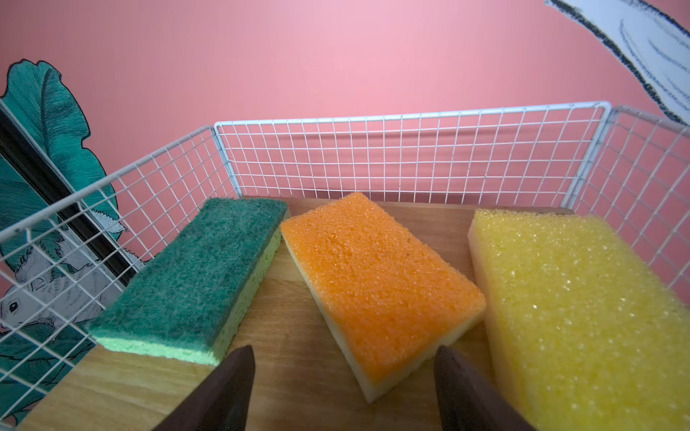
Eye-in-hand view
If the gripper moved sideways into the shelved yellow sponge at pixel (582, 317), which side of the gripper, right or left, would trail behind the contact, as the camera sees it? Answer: left
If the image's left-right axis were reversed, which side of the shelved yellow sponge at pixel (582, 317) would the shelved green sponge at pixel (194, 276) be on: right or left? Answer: right
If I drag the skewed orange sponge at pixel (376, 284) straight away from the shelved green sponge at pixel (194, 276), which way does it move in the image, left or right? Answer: right
